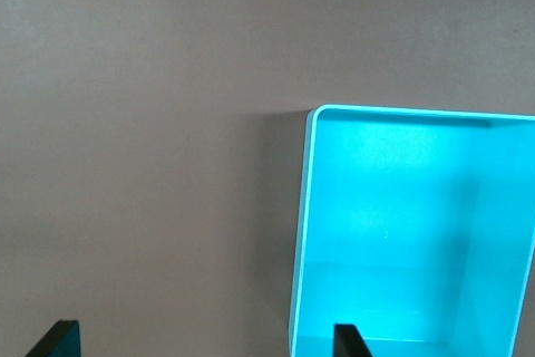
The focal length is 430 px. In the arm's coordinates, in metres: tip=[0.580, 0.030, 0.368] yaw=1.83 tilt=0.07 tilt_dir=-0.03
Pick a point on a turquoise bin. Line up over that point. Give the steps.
Turquoise bin: at (422, 201)
Spot straight below the gripper: (232, 174)
Error right in the picture ≈ 0.225 m
Error up in the picture ≈ -0.036 m
Picture right, in the arm's axes = (cos(yaw), sin(yaw)) = (cos(1.83), sin(1.83)) = (-0.256, 0.967)
Picture up, in the arm's axes = (-sin(yaw), cos(yaw)) = (-0.967, -0.256)
Move = error right · picture right + error up · picture up = 0.225 · (-0.256, 0.967) + (-0.036) · (-0.967, -0.256) = (-0.023, 0.227) m
New position = tip + move = (0.580, 0.030) + (-0.023, 0.227) = (0.557, 0.257) m
Distance to move = √((-0.023)² + 0.227²) = 0.228 m
Lined up before moving (within 0.02 m)? 0.228 ≥ 0.02, so no
